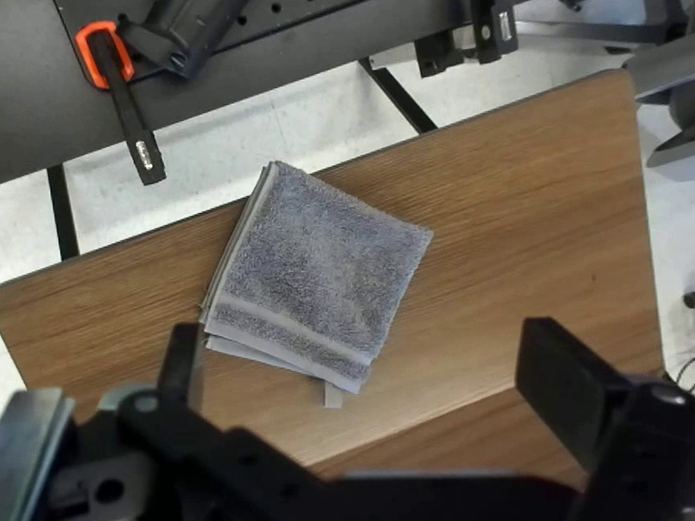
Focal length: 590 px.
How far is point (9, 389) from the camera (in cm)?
124.5
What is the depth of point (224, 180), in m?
1.224
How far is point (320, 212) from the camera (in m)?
0.538
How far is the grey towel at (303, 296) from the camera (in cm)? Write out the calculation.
Actual span ≈ 16.9 cm
Opposite edges: (275, 360), (350, 196)
Span in pixels = sqrt((350 - 275)^2 + (360 - 196)^2) = 180 px
Distance from the camera = focal length * actual span / span in pixels = 590 * 16.9 / 180 = 55.4 cm
